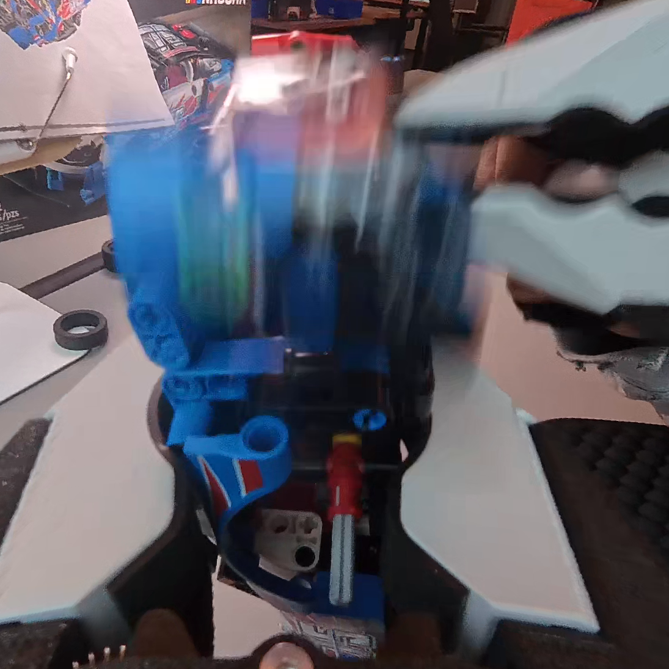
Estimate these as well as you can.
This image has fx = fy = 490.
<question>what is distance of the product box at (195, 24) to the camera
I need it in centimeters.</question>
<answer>Roughly 60cm.</answer>
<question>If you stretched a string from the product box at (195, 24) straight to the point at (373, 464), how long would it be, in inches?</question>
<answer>Roughly 26in.</answer>
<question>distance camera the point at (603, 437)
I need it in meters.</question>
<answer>Roughly 0.37m.</answer>
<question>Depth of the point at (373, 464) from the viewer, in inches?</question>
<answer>Roughly 4in.</answer>
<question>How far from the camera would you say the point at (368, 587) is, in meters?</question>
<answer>Roughly 0.09m.</answer>
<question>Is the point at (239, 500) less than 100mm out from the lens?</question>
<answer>Yep.</answer>
